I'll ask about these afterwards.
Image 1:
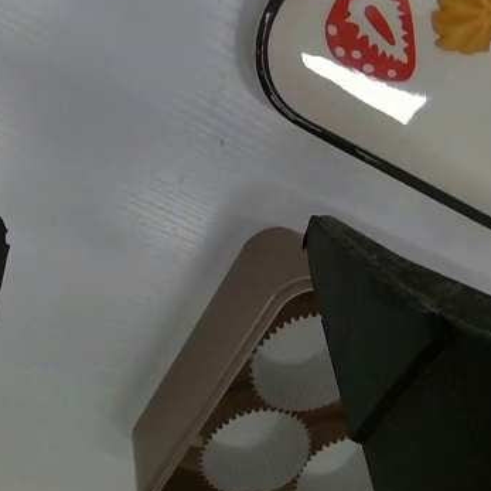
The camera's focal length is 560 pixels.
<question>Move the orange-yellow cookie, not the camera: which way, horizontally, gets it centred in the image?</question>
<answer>Left</answer>
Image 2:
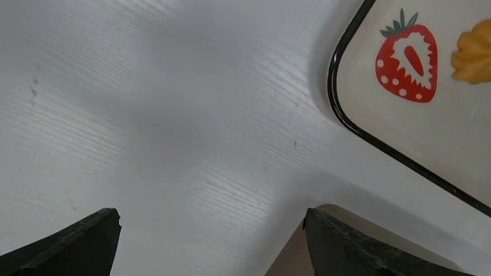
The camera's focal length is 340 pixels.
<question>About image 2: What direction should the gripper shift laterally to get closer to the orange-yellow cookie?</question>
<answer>Right</answer>
